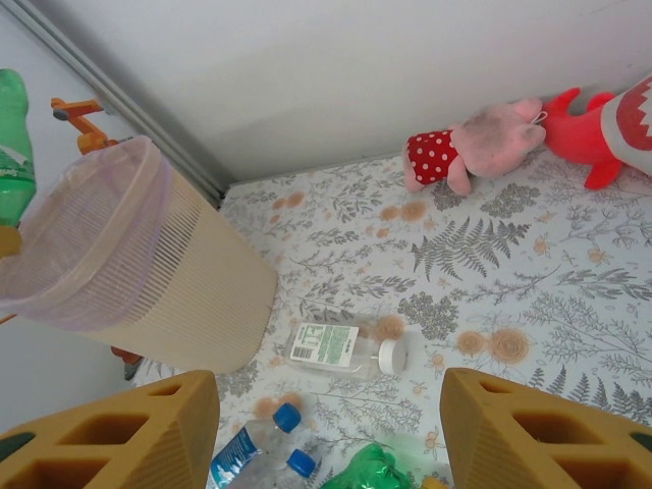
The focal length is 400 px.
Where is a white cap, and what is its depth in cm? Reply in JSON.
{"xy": [392, 356], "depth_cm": 45.9}
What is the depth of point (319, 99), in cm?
71.5
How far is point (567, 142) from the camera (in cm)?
49.2
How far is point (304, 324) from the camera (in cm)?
54.9
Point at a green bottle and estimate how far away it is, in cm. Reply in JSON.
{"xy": [16, 157], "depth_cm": 33.2}
